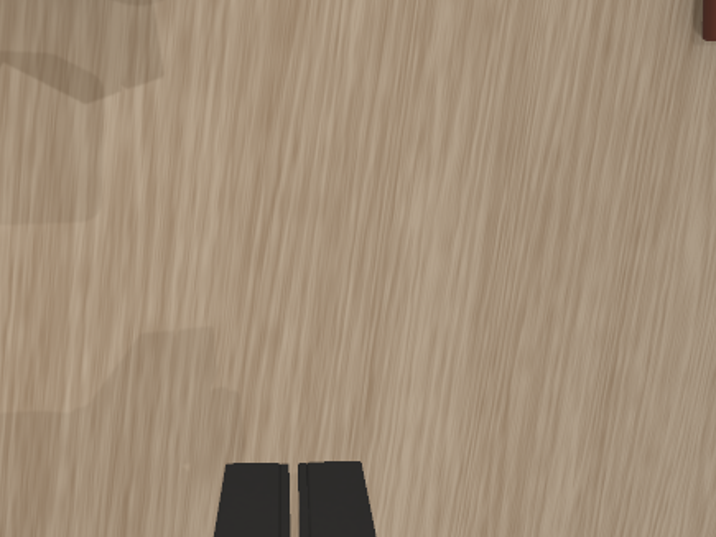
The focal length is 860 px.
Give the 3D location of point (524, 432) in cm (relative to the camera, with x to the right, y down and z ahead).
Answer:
(4.6, 4.5, 24.1)

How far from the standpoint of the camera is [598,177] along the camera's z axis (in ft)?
0.779

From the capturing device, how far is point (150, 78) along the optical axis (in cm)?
16.9

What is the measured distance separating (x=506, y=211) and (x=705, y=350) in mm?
95

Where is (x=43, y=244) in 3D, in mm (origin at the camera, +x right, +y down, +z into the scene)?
(-62, -5, 164)

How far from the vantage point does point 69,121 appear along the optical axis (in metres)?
0.163

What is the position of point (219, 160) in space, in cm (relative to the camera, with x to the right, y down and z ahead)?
(-2.9, -2.3, 18.0)

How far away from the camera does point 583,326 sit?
0.804ft

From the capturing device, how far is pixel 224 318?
0.187m

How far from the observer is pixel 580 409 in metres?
0.250

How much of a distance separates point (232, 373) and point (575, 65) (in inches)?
4.66

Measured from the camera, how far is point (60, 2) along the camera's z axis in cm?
15.8

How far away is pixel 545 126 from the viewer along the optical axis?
22.4 cm

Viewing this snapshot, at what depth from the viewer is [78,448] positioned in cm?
17.5
